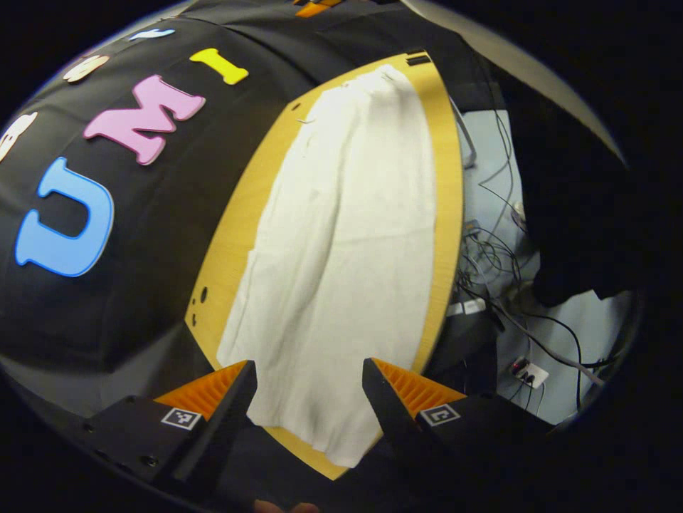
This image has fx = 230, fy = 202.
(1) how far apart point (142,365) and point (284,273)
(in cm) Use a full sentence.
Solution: A string stretched from point (142,365) to point (284,273) would measure 66.5 centimeters.
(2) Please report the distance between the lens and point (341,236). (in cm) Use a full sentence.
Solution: In this image, the depth of point (341,236) is roughly 32.2 centimeters.
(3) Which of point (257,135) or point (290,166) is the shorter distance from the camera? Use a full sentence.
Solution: In the depth comparison of point (257,135) and point (290,166), the closer one is point (290,166).
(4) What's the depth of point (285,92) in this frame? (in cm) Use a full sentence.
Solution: From where the picture was taken, point (285,92) is about 84.9 centimeters away.
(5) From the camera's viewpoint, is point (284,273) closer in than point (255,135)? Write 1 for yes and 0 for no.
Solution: 1
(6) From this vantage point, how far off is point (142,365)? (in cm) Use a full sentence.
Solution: The camera is separated from point (142,365) by 44.8 centimeters.
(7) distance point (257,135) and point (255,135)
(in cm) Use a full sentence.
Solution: The 3D distance between point (257,135) and point (255,135) comes to 1.4 centimeters.
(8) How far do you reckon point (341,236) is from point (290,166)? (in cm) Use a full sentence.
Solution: The distance from point (341,236) to point (290,166) is 33.2 centimeters.
